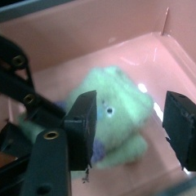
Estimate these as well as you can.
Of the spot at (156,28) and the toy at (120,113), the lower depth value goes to the toy at (120,113).
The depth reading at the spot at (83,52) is two hundred forty millimetres.
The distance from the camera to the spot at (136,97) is one hundred fifty-five millimetres.
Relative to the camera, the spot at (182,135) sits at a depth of seventy-six millimetres.
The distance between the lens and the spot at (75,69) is two hundred thirty-five millimetres.
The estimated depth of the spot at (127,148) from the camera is one hundred forty-six millimetres.
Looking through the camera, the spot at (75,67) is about two hundred thirty-seven millimetres away.
